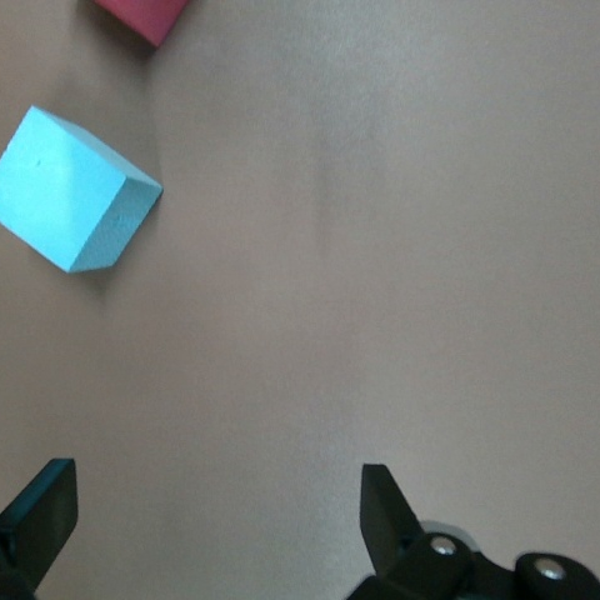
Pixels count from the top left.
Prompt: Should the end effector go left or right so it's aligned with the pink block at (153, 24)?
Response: The pink block at (153, 24)? left.

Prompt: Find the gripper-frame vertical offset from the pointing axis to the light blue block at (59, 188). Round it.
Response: Just 11 centimeters up.

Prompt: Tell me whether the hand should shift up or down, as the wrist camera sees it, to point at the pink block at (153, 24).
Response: Nudge it up.

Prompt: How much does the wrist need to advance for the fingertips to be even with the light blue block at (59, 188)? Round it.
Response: It's 9 centimeters.

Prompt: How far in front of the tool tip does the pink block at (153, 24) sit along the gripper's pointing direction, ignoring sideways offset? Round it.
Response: 12 centimeters.

